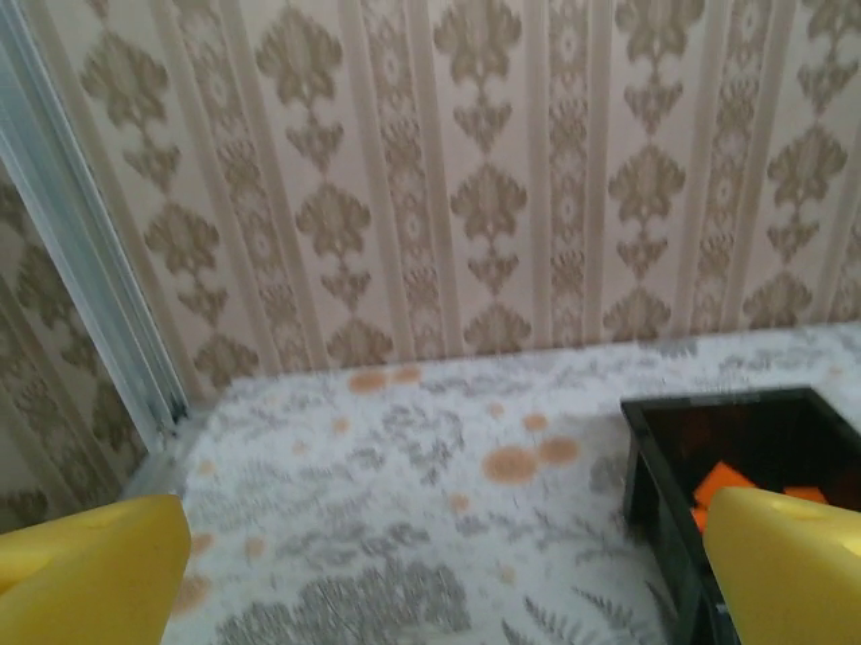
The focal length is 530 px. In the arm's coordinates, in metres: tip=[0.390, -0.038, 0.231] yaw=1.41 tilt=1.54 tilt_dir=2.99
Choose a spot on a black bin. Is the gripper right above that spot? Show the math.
Black bin: pixel (649, 464)
Where the gripper would land: below the picture
Offset right in the picture ≈ 0.099 m
Offset up in the picture ≈ 0.152 m
Picture right, in the arm's axes = (cos(yaw), sin(yaw)) = (cos(1.41), sin(1.41)) = (0.160, 0.987)
Picture up, in the arm's axes = (-sin(yaw), cos(yaw)) = (-0.987, 0.160)
Move = offset right × picture right + offset up × picture up = 0.099 × (0.160, 0.987) + 0.152 × (-0.987, 0.160) = (-0.134, 0.122) m
Goal = tip + move = (0.390, -0.038) + (-0.134, 0.122) = (0.256, 0.084) m
Length of the move = √((-0.134)² + 0.122²) = 0.181 m
Lined up (within 0.02 m)? 0.181 ≥ 0.02, so no
